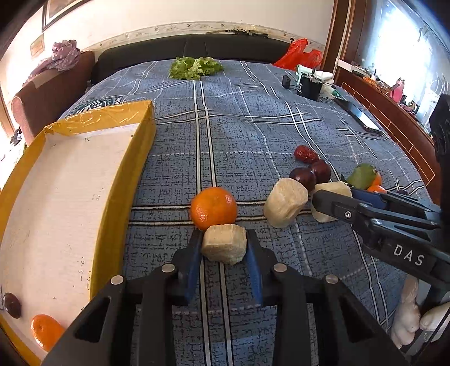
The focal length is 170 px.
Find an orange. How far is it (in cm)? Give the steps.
Location: (214, 206)
Edges: (189, 213), (235, 202)
Span in the image = sqrt((235 - 189)^2 + (213 - 202)^2) = 47 px
True span ≈ 3.4 cm
Depth = focal length * true span / span in the image = 170 * 3.4 / 47 = 12.3 cm
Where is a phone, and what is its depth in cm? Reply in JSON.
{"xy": [347, 105], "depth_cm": 33.7}
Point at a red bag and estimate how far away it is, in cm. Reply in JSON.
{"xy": [294, 56], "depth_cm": 79.9}
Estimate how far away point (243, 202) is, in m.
0.151
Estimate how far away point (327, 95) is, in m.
0.356
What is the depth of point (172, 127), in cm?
21.4
